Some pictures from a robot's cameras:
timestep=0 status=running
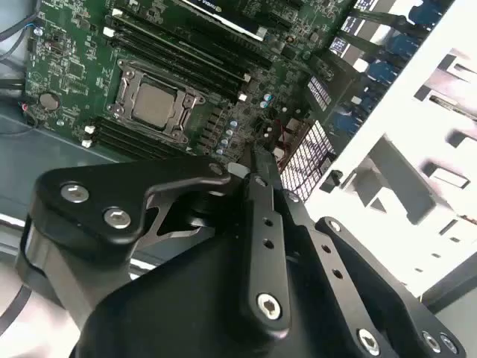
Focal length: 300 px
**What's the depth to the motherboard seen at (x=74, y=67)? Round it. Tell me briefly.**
About 32 centimeters.

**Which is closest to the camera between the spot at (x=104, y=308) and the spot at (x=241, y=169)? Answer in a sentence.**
The nearer one is the spot at (x=104, y=308).

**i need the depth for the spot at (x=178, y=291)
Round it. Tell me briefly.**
Somewhere near 7 centimeters.

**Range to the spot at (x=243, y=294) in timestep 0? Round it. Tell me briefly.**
Depth: 7 centimeters.

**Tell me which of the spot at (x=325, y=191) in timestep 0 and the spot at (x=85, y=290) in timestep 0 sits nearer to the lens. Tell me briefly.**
The spot at (x=85, y=290) in timestep 0.

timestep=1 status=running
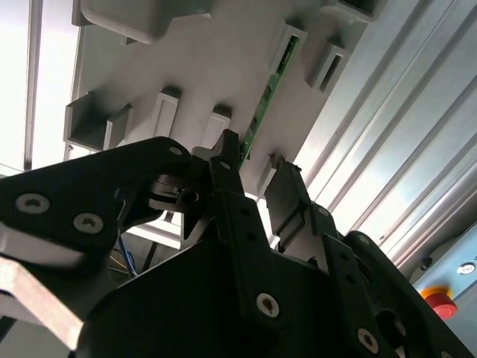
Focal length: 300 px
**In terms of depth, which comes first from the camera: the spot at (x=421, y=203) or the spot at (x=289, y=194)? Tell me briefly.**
Looks like the spot at (x=289, y=194).

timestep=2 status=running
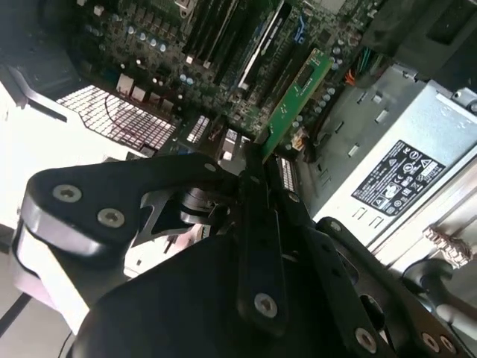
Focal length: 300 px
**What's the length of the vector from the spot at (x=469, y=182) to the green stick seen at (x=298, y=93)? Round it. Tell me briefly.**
Straight line: 42 centimeters.

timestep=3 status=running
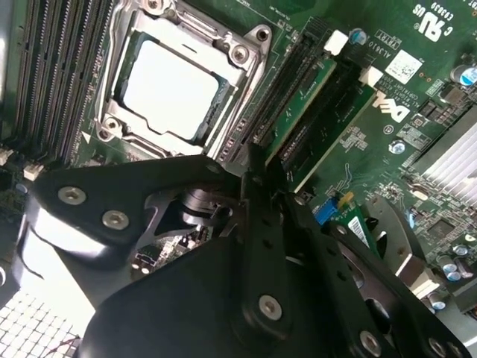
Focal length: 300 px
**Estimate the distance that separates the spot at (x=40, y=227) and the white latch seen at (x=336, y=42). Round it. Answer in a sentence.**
The distance is about 13 centimeters.

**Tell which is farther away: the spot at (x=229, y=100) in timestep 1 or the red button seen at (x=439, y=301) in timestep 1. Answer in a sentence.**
It would be the red button seen at (x=439, y=301) in timestep 1.

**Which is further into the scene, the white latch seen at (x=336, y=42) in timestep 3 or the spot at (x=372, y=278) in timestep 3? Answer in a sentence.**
The white latch seen at (x=336, y=42) in timestep 3, it's more distant.

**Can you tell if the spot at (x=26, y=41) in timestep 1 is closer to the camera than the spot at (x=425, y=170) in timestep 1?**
yep

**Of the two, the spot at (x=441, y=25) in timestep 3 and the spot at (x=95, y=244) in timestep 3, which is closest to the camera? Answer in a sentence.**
I'd say the spot at (x=95, y=244) in timestep 3.

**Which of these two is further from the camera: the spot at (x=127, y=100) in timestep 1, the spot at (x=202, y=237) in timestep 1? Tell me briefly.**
Probably the spot at (x=127, y=100) in timestep 1.

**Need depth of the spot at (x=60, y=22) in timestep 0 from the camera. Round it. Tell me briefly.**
Close to 30 centimeters.

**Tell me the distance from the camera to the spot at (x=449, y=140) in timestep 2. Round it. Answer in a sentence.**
The spot at (x=449, y=140) in timestep 2 sits about 24 centimeters away.

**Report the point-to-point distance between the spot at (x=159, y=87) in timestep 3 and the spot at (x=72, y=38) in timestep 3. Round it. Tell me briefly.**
About 5 centimeters, straight-line.

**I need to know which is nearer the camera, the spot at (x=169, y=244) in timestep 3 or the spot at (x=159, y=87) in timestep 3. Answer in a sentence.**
Pretty sure it's the spot at (x=159, y=87) in timestep 3.

